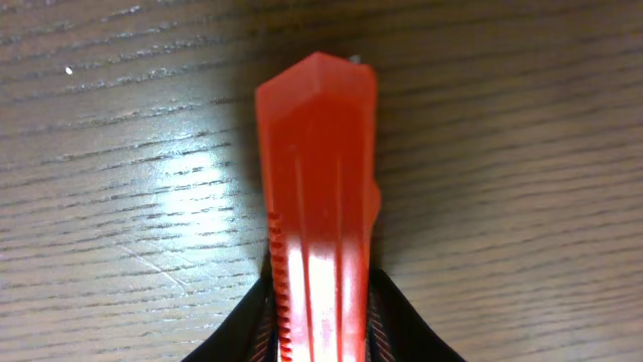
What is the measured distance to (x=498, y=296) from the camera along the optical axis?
0.333ft

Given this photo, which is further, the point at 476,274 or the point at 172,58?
the point at 476,274

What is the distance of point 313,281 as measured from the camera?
8.3 centimetres

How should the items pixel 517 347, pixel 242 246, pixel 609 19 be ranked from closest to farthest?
pixel 609 19, pixel 242 246, pixel 517 347

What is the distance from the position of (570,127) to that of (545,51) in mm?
20

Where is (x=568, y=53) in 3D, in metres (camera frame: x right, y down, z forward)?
(0.053, -0.026, 0.068)

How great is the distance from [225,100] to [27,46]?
0.040 metres

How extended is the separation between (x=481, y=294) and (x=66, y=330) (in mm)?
132

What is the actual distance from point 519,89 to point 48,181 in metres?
0.112

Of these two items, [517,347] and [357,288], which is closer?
[357,288]

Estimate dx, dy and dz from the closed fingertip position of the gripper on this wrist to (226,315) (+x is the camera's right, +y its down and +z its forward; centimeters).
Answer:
(-2.9, 0.8, 0.7)

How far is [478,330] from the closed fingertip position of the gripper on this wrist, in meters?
0.058

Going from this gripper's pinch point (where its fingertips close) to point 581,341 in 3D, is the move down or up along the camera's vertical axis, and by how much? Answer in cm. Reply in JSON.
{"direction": "down", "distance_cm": 2.2}

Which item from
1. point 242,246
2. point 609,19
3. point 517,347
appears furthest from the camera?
point 517,347

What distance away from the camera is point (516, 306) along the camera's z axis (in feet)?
0.341

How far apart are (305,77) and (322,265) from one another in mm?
45

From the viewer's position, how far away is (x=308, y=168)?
7.2cm

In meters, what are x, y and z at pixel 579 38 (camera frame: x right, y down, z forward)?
(0.054, -0.029, 0.067)

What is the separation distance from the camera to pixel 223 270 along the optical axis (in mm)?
94

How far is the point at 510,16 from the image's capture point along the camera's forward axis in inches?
2.53

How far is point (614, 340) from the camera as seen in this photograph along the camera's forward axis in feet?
0.372

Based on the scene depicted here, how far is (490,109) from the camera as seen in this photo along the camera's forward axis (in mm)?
73

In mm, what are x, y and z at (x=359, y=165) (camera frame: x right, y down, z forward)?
(9, -3, 73)

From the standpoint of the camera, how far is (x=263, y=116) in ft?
0.225

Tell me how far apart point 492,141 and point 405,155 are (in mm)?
21

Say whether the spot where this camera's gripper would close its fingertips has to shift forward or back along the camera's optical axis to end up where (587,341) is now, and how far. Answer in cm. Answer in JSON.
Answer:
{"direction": "forward", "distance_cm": 1.9}
